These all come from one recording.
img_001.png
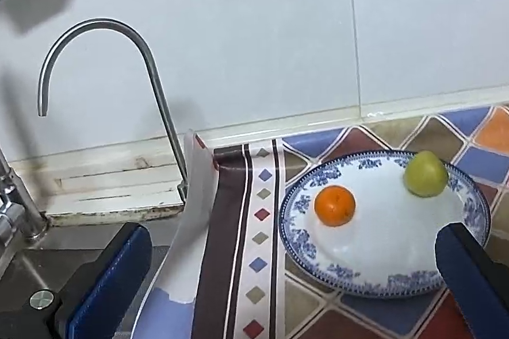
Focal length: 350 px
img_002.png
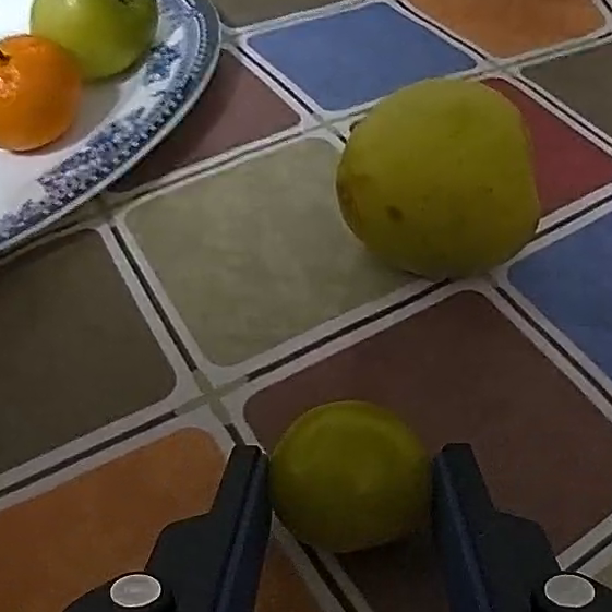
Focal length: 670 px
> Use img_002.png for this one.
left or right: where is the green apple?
left
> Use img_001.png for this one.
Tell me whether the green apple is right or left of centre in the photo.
right
